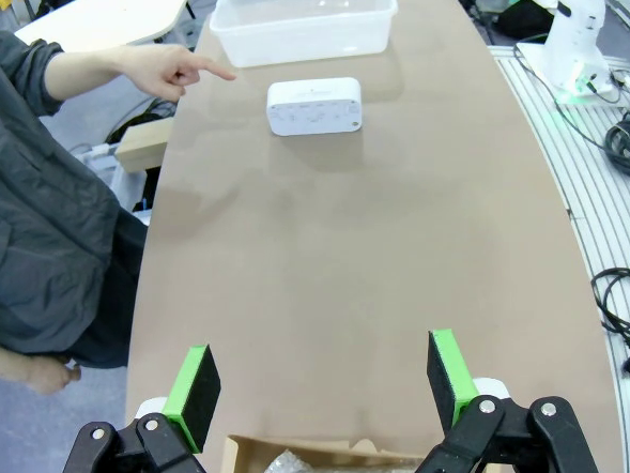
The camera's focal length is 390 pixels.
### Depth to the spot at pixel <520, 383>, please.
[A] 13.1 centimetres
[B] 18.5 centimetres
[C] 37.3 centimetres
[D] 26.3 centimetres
C

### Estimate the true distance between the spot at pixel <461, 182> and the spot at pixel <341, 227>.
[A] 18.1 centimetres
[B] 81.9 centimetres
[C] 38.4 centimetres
A

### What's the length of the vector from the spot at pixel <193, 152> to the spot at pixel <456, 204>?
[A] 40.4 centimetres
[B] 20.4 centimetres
A

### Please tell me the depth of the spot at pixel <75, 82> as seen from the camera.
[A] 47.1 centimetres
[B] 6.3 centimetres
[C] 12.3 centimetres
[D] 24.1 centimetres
A

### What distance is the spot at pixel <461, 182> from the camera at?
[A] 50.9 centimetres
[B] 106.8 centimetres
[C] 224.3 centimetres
A

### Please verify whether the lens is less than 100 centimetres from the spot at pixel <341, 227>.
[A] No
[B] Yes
B

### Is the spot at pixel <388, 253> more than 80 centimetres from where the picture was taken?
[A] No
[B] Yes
A

